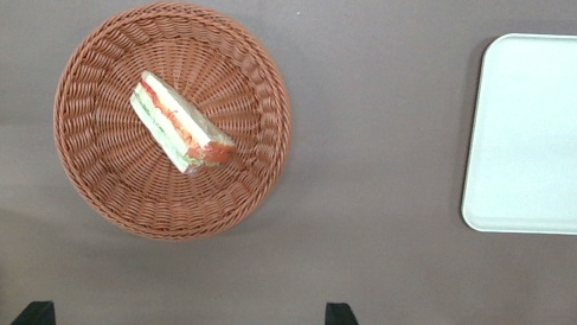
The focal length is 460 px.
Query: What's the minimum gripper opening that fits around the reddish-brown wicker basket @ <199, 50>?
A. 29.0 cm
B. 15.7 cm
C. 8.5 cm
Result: A
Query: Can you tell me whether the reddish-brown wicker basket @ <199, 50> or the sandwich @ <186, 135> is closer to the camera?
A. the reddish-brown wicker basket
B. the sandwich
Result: B
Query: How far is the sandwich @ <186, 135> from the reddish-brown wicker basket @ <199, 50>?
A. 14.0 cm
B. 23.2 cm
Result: A
